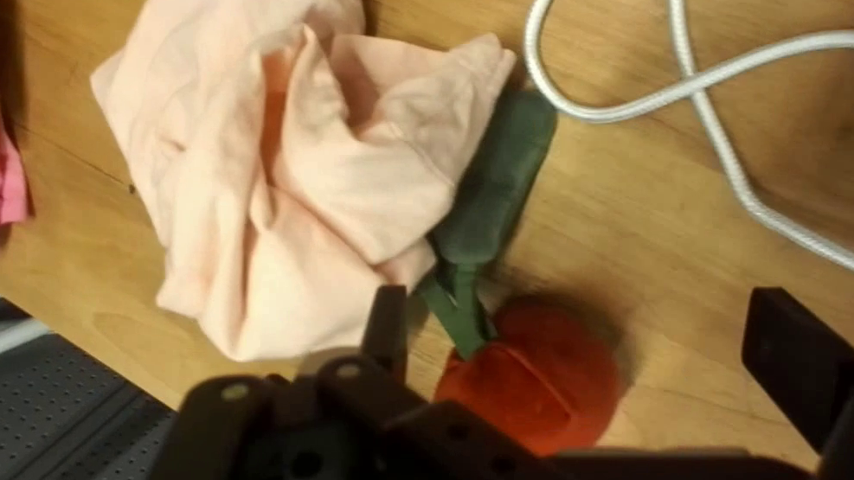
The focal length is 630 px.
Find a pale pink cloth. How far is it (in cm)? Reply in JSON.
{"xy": [296, 124], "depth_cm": 23.6}
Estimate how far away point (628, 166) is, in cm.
26.8
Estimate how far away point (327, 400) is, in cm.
10.9
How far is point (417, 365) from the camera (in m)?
0.345
